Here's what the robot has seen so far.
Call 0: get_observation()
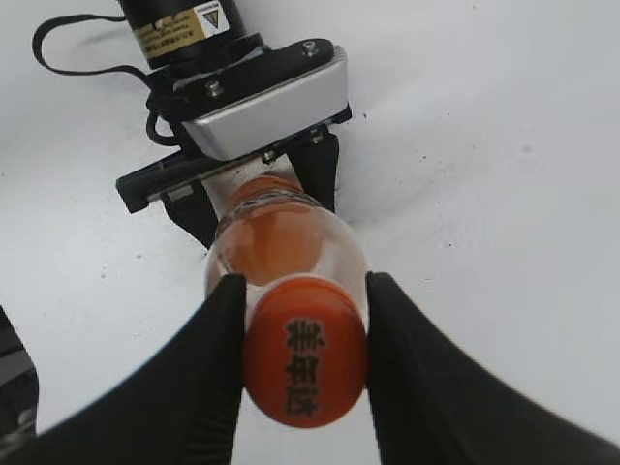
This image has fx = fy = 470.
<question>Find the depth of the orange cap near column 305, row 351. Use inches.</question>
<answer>about 4.1 in</answer>
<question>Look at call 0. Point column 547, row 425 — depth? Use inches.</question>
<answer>about 2.5 in</answer>
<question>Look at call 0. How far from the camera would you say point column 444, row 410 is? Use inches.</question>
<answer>about 2.6 in</answer>
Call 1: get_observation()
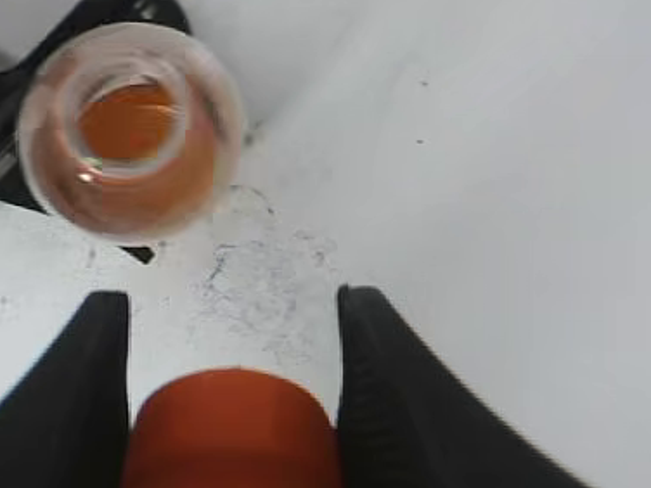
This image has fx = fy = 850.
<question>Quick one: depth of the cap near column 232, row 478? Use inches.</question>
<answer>about 4.2 in</answer>
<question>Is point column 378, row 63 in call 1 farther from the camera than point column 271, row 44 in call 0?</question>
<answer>yes</answer>
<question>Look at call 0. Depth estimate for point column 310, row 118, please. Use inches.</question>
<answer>about 8.4 in</answer>
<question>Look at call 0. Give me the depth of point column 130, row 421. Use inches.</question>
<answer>about 2.5 in</answer>
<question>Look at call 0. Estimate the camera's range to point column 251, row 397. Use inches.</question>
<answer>about 4.3 in</answer>
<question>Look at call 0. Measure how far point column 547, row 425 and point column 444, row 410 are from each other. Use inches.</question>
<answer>about 0.5 in</answer>
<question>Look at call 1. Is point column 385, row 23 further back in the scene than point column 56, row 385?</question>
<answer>yes</answer>
